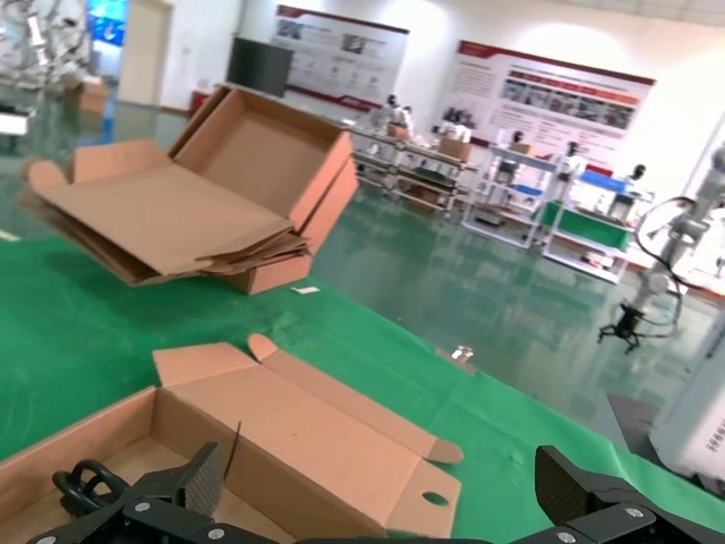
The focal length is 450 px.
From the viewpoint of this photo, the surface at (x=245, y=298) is 72.7 cm away.
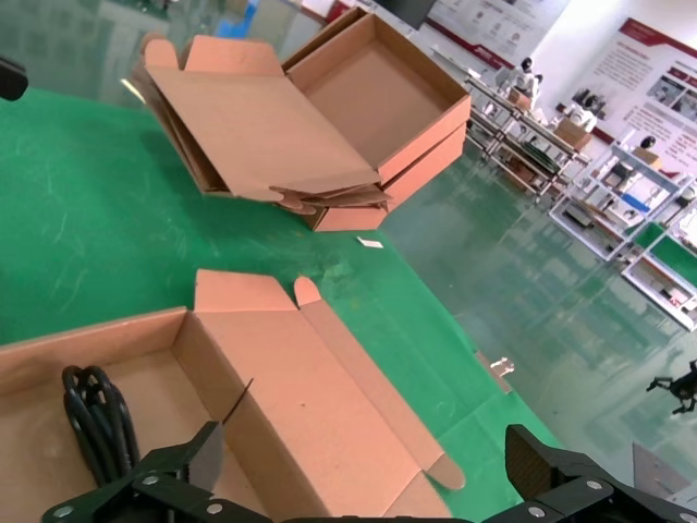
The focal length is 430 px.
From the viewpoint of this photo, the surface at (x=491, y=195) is 461.8 cm away.
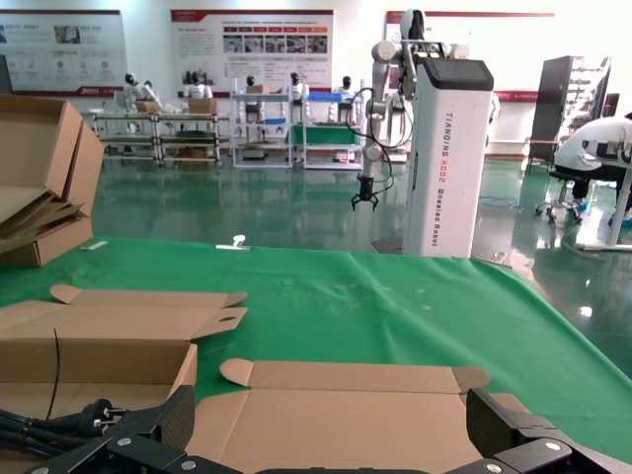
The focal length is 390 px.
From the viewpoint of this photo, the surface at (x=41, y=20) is 559.9 cm away.
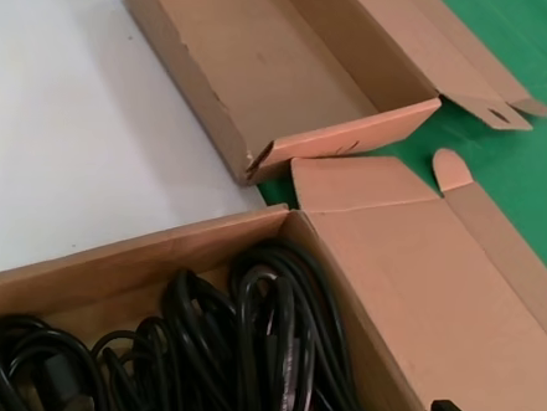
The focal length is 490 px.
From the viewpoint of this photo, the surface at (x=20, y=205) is 29.7 cm away.
